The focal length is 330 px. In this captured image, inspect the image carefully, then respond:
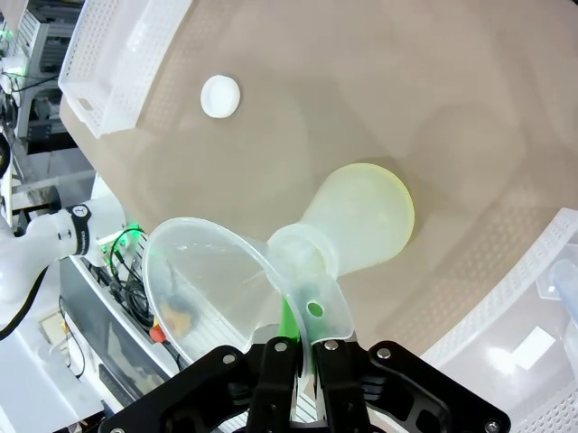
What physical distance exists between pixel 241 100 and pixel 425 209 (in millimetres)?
246

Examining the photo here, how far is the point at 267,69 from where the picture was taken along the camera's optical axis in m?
0.351

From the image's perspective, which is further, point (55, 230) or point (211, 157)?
point (55, 230)

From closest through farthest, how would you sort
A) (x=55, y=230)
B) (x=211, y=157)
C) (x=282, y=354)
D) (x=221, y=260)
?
(x=282, y=354), (x=221, y=260), (x=211, y=157), (x=55, y=230)

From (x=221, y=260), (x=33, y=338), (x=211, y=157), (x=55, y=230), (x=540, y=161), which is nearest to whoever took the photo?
(x=221, y=260)

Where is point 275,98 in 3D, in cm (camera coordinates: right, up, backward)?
(-1.8, 13.9, -35.6)

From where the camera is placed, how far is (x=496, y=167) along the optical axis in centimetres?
26.6

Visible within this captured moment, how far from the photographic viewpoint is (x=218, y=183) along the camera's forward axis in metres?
0.420

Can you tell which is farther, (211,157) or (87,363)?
(87,363)

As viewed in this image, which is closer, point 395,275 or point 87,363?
point 395,275

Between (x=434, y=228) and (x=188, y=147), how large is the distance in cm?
33.1

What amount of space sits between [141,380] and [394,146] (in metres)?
0.934

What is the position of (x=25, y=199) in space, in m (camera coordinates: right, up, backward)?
(-2.445, 0.194, -2.312)

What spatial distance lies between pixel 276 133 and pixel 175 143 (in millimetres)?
168

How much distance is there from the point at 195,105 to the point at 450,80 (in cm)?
31.6

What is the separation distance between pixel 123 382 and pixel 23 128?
1.309 m

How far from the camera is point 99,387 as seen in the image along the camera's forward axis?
41.30 inches

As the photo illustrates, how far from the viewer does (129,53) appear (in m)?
0.362

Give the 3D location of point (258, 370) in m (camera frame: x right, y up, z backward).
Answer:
(-0.010, -0.047, -0.095)

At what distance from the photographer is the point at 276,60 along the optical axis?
344 millimetres

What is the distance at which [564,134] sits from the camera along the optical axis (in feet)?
0.736

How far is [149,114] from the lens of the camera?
456 mm

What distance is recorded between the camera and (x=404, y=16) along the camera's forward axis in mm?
270
